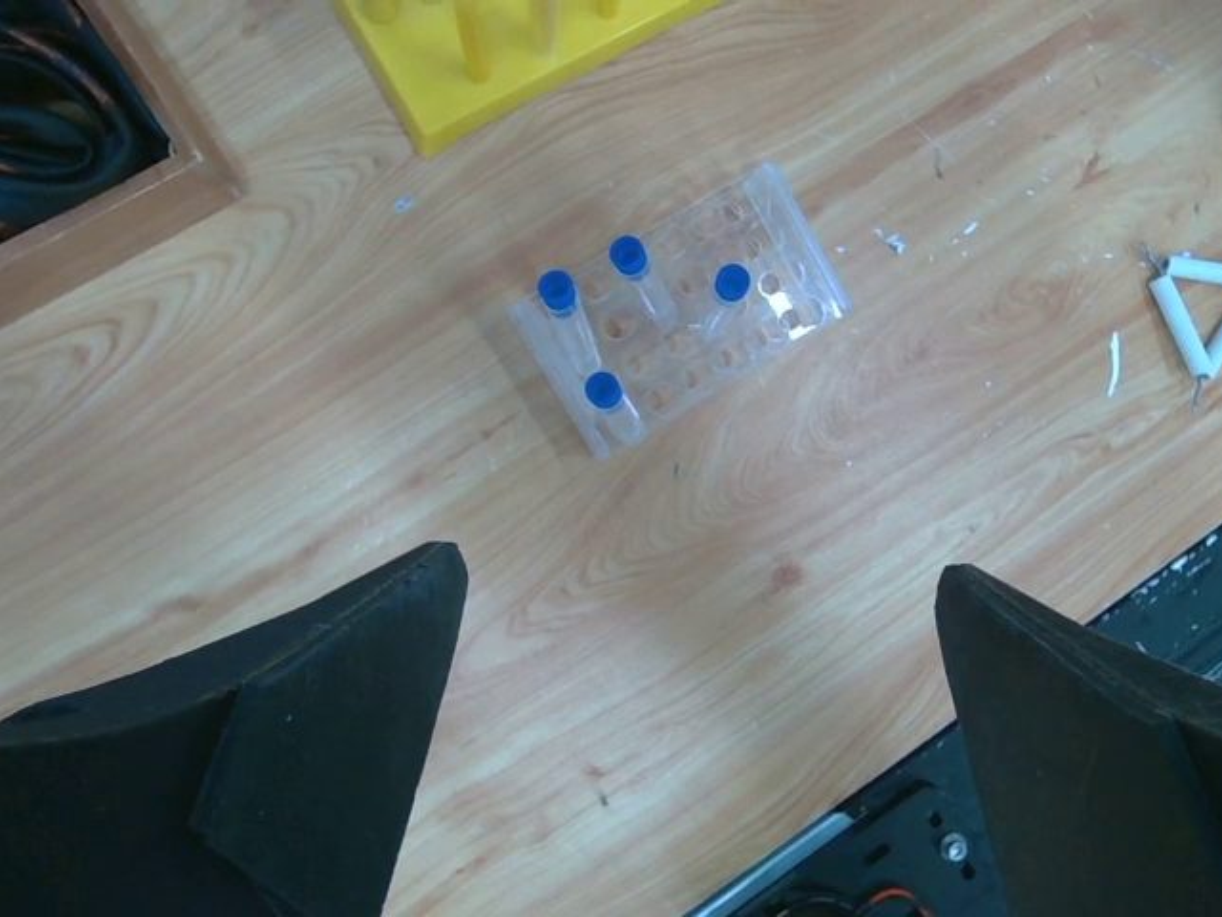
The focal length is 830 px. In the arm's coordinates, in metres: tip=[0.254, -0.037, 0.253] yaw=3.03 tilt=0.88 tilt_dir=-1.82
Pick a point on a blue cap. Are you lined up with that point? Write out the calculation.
Blue cap: at (627, 253)
Spot straight below the gripper: (618, 501)
Offset right in the image ≈ -0.004 m
Offset up in the image ≈ 0.096 m
Image right, in the arm's axes = (cos(yaw), sin(yaw)) = (cos(3.03), sin(3.03)) = (-0.994, 0.111)
Image up, in the arm's axes = (-sin(yaw), cos(yaw)) = (-0.111, -0.994)
Move = offset right × image right + offset up × image up = -0.004 × (-0.994, 0.111) + 0.096 × (-0.111, -0.994) = (-0.007, -0.096) m
Target = tip + move = (0.254, -0.037) + (-0.007, -0.096) = (0.247, -0.133) m
Distance to move = √((-0.007)² + (-0.096)²) = 0.096 m
Lined up (within 0.02 m)? 0.096 ≥ 0.02, so no
